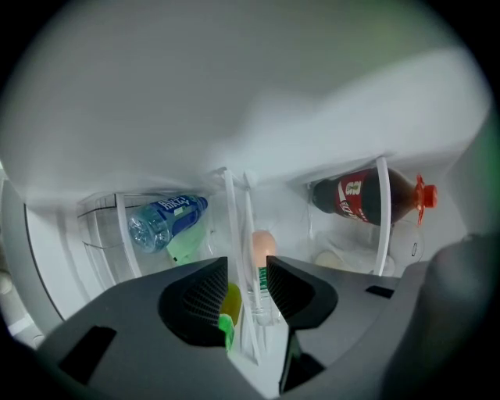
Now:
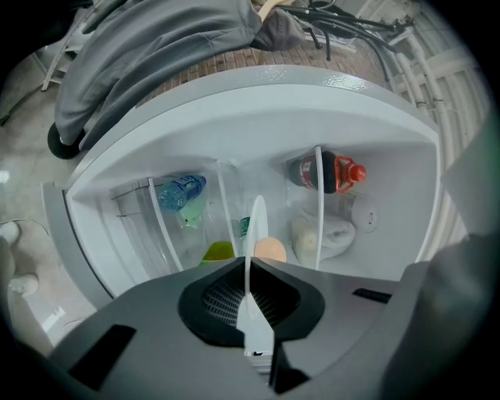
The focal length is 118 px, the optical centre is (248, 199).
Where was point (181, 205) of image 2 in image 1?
[163, 241]
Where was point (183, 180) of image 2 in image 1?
[172, 201]
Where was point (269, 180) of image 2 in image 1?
[289, 204]
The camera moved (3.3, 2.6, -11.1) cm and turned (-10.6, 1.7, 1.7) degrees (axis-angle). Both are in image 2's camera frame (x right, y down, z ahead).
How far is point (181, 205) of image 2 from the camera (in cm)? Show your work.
Match in image 1: (163, 241)
Lens distortion: too large to triangulate
Depth by eye ≈ 26.1 cm
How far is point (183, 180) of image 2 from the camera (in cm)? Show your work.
Match in image 1: (172, 201)
Lens distortion: too large to triangulate
Depth by eye ≈ 29.5 cm
